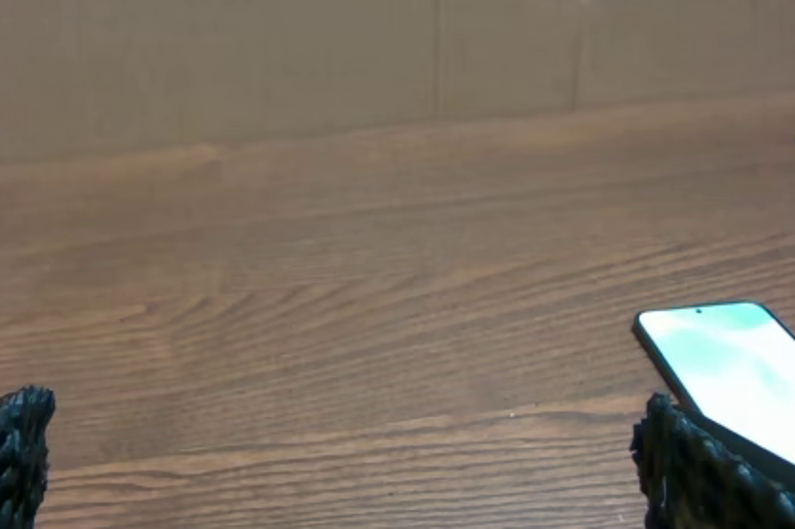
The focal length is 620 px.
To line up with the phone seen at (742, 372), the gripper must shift right.
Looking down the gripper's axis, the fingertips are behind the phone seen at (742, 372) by 170 millimeters.
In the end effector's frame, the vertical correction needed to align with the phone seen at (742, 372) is 135 millimeters down.
